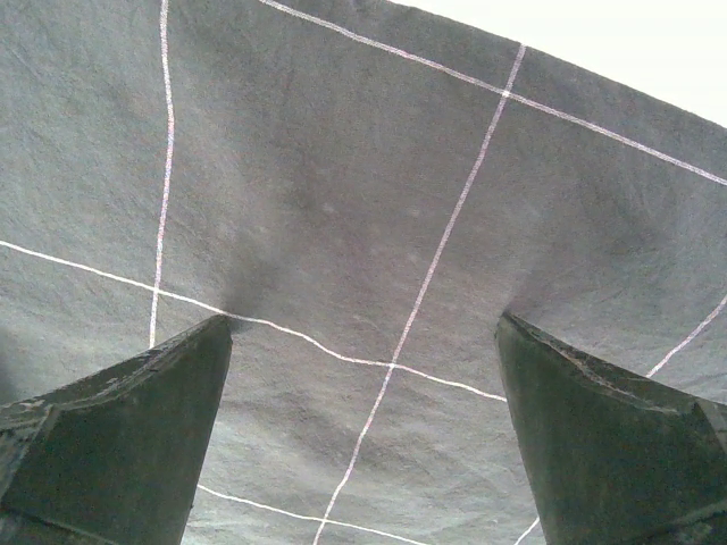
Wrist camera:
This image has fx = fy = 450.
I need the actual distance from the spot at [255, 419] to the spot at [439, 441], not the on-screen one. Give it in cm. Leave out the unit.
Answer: 7.4
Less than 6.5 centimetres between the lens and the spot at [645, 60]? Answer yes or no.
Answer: No
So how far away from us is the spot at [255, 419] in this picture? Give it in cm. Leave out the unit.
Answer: 17.7
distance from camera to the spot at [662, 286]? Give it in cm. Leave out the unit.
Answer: 14.3
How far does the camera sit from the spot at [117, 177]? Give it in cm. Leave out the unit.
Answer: 13.3
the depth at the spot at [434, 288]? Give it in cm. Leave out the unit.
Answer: 14.6
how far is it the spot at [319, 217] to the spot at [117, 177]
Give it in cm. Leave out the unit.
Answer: 6.2
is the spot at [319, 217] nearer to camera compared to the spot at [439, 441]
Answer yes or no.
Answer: Yes
